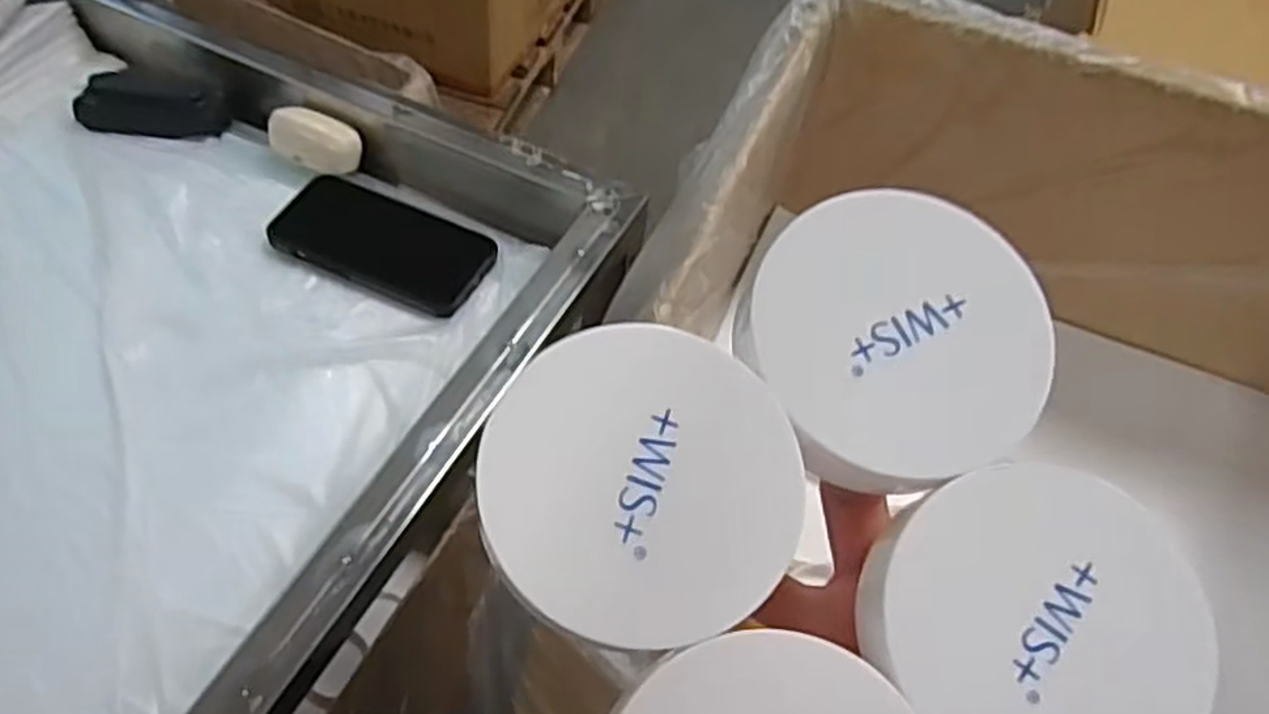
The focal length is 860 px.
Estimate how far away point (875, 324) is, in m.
0.214
